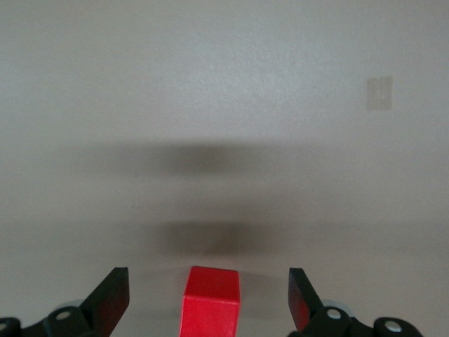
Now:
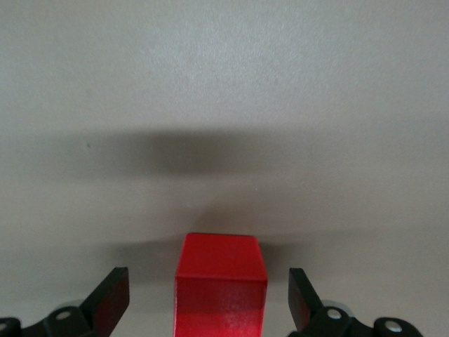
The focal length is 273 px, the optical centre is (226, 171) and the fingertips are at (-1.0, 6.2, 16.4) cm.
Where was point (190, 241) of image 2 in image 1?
[194, 272]
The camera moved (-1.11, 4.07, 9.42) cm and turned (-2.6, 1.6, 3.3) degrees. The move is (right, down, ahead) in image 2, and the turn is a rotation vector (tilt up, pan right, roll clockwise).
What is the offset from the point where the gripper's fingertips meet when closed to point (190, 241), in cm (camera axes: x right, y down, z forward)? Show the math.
In image 1: (194, 272)
Lens distortion: small, but there's too little parallax to triangulate reliably
Estimated depth ≈ 17.3 cm
Right of the camera = (x - centre x) · depth / focal length = (190 - 226) · 17.3 / 273 = -2.3 cm
Down from the camera = (y - centre y) · depth / focal length = (241 - 171) · 17.3 / 273 = 4.4 cm
From the fingertips = (right, down, depth) - fingertips = (-2.3, 4.4, 17.3) - (-1.0, 6.2, 16.4) = (-1.3, -1.8, 0.9) cm
Between the fingers? maybe
